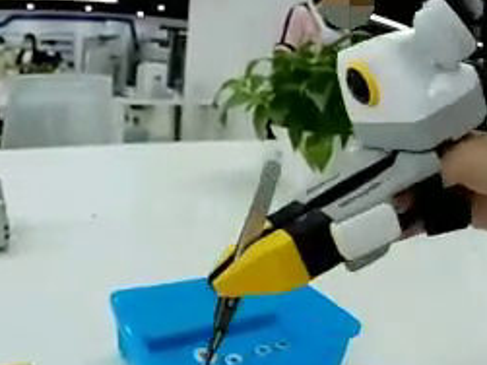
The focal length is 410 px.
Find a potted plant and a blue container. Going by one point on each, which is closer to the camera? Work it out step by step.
Potted plant: at (290, 92), depth: about 74.1 cm
Blue container: at (290, 331), depth: about 35.3 cm
Depths: 35.3 < 74.1
Closer: blue container
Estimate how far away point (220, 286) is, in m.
0.206
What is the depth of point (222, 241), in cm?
56.3
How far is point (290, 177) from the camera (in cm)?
87.8
